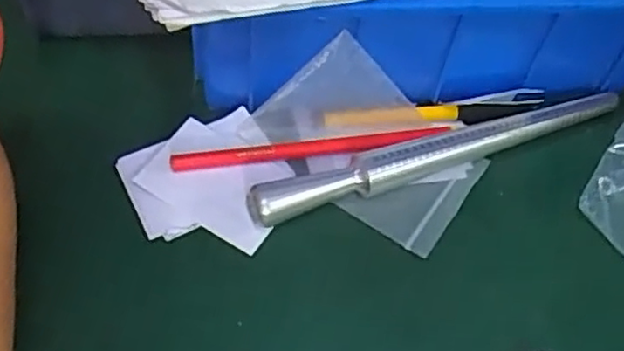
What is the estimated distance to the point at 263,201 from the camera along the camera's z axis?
1.069 feet

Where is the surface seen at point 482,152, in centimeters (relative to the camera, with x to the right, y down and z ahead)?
(9.6, -1.3, 37.0)

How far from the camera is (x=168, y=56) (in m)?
0.404

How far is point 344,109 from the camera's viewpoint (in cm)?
37.4

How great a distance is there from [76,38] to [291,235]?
188 millimetres

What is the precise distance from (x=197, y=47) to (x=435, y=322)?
0.203m

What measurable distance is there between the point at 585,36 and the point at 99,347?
11.63 inches

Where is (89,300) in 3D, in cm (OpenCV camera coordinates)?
(-10.2, 5.8, 30.3)

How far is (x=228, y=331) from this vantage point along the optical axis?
0.303m

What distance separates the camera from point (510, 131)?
37.3 centimetres

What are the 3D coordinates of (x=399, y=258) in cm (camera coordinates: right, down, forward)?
(4.5, 4.3, 33.6)

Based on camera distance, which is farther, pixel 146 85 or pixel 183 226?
pixel 146 85

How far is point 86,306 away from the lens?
0.989 feet

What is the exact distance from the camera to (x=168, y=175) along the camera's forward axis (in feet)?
1.141

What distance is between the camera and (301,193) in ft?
1.093

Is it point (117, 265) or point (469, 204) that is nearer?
point (117, 265)

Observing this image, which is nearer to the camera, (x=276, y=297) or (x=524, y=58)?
(x=276, y=297)

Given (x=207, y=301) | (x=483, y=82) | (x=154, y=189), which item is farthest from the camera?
(x=483, y=82)

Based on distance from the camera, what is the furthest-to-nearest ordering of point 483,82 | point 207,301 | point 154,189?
point 483,82
point 154,189
point 207,301

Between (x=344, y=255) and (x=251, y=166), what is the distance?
0.231 ft

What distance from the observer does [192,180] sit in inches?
13.72

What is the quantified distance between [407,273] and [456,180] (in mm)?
68

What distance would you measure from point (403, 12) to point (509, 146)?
0.343 ft
